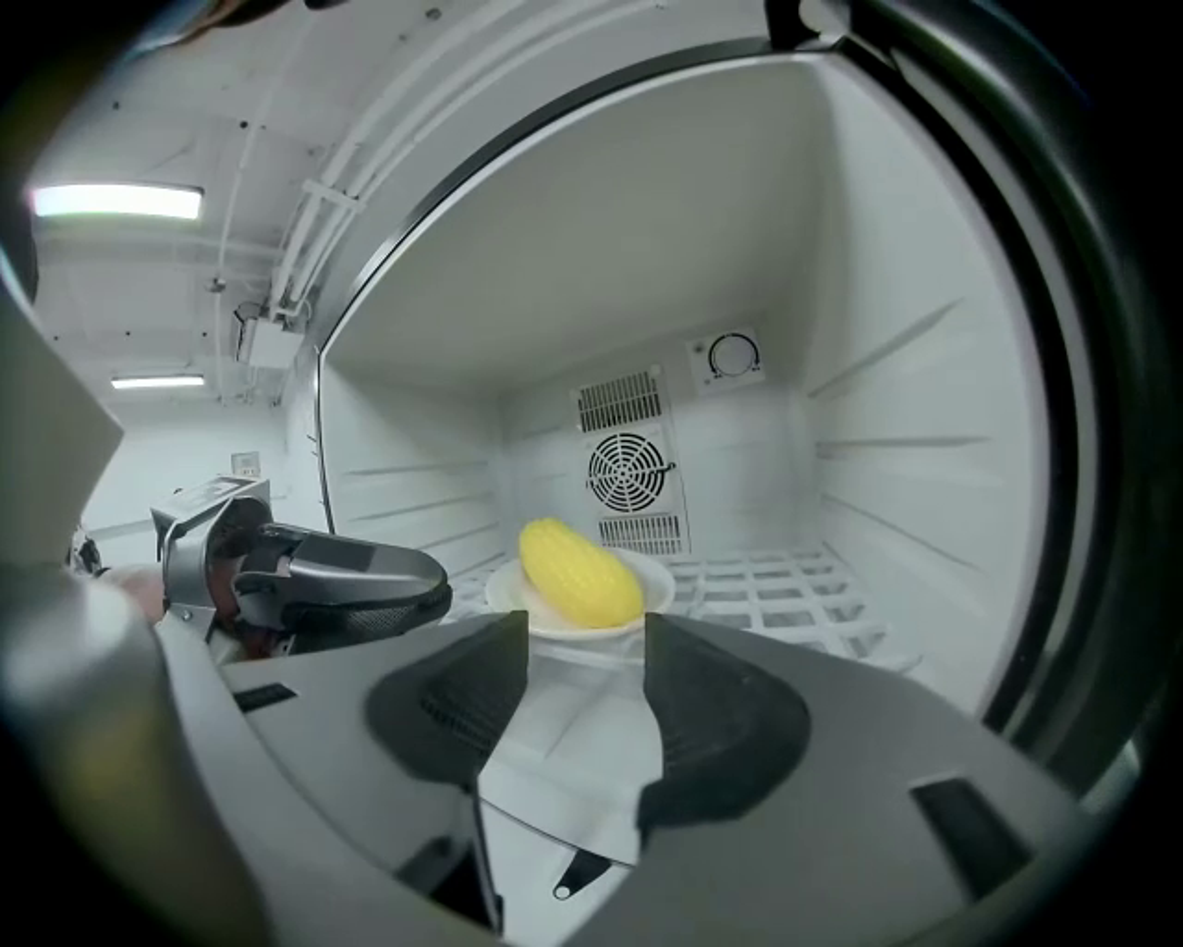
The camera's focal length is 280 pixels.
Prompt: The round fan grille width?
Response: That'd be about 8.0 centimetres.

